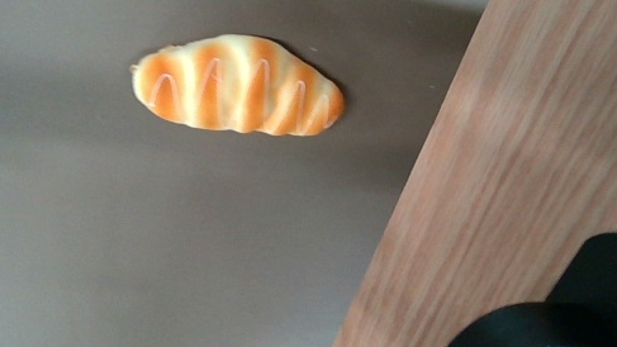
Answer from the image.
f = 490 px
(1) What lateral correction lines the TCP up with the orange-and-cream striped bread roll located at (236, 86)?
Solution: 2.9 centimeters to the left, approximately.
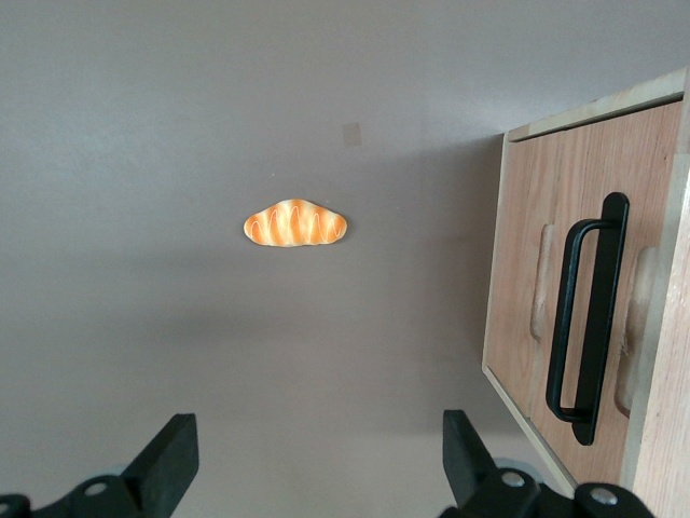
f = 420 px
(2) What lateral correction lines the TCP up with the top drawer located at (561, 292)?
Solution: 18.5 centimeters to the right, approximately.
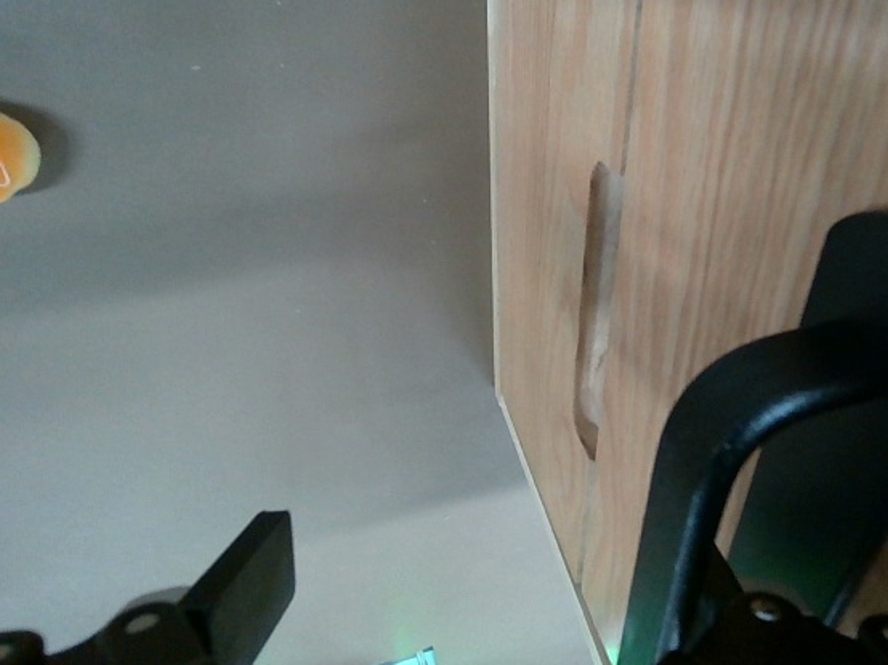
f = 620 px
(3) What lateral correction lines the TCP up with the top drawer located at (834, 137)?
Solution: 6.6 centimeters to the right, approximately.
